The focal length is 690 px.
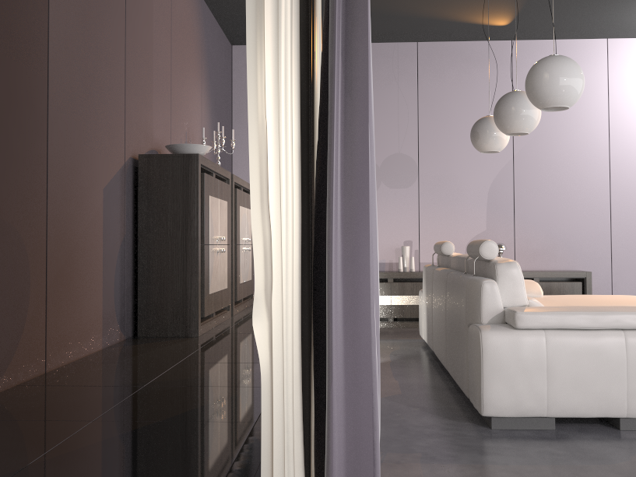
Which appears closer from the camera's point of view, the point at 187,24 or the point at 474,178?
the point at 187,24

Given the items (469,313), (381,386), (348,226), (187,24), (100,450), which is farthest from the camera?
(187,24)

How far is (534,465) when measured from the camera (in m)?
2.61

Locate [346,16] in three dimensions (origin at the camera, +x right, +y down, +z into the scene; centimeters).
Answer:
(7, -52, 161)

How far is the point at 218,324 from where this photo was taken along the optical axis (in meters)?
4.63

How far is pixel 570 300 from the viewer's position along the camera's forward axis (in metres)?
5.08

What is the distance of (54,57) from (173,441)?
1.91m

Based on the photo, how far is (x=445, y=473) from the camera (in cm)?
253

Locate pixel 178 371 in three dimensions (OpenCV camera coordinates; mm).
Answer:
(-591, 564, 2940)

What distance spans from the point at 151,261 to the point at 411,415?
1750 mm

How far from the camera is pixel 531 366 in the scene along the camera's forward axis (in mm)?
3072

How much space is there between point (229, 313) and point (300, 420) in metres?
3.50

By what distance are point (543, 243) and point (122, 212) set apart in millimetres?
4828

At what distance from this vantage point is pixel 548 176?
23.8ft

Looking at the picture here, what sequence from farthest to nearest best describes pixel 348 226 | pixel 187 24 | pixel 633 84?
pixel 633 84 → pixel 187 24 → pixel 348 226

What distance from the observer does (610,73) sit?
722 centimetres

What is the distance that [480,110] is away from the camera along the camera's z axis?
729 cm

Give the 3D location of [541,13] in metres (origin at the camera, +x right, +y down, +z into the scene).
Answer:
(2.10, -2.12, 6.43)

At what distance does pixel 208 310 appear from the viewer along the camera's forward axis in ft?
13.9

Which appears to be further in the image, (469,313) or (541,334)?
(469,313)

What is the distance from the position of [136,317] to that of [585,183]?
507 cm

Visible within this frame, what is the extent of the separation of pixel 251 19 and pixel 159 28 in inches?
149
